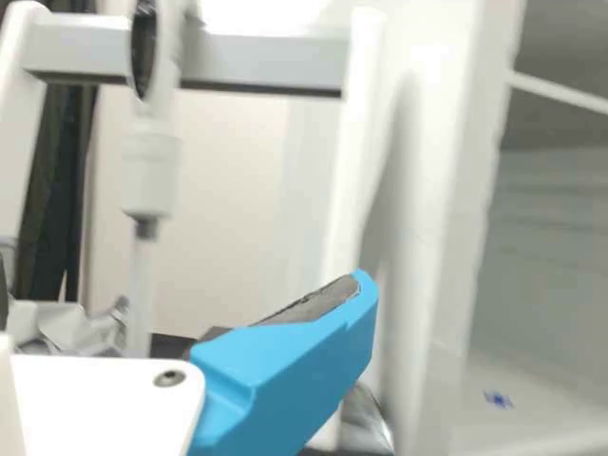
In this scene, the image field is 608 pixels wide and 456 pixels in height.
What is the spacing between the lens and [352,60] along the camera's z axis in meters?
0.283

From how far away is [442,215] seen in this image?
0.266 meters

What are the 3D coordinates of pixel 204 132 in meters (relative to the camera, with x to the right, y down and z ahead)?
(-0.277, -0.257, 1.117)

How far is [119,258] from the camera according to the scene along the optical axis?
1.162m

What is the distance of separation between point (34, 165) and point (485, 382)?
1162mm

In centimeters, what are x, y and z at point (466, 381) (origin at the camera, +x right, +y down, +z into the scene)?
(16.8, 16.2, 44.0)

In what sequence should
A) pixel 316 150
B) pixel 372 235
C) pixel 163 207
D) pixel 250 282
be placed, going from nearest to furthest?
1. pixel 163 207
2. pixel 372 235
3. pixel 316 150
4. pixel 250 282

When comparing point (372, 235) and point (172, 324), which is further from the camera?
point (172, 324)

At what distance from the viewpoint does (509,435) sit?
344mm

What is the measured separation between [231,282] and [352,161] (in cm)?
87.7

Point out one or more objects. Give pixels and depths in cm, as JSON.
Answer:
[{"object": "pipette", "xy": [150, 181], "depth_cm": 26.5}]

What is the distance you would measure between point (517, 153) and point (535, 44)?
0.553 ft

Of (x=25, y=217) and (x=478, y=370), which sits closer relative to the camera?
(x=478, y=370)

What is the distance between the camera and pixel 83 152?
1128 millimetres

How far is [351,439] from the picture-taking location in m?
0.254

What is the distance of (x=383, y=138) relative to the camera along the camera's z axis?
0.336 m

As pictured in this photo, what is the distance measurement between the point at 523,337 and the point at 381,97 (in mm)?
382

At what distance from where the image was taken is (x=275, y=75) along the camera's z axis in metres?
0.293
